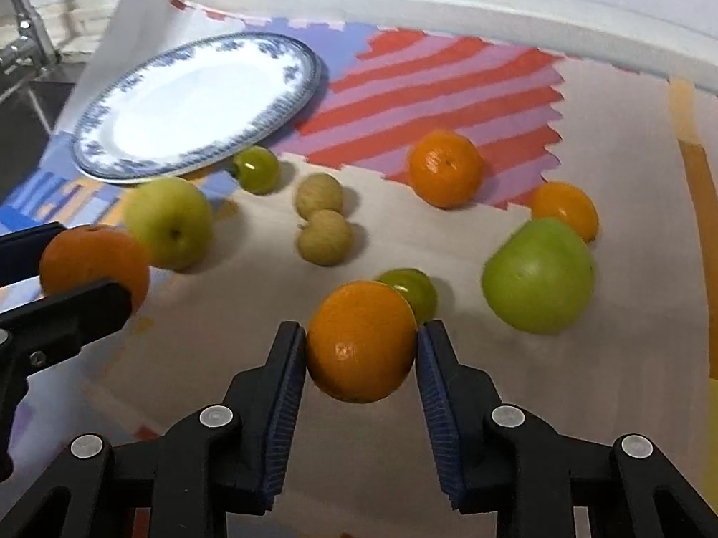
Which side of the smaller orange at <361, 341>, right or left from the camera's view, can a gripper come in from sideways with no risk of bumping the green apple?

left

In the horizontal range covered by the green apple and the smaller orange at <361, 341>, is the smaller orange at <361, 341> at the left or right end?

left

Using a depth slice that isolates whichever of the smaller orange at <361, 341> and the green apple is nearer, would the slice exclude the green apple?

yes

For a time-of-flight sensor at the lens, would the smaller orange at <361, 341> or the green apple return its echo later? Answer the smaller orange at <361, 341> or the green apple.

the green apple

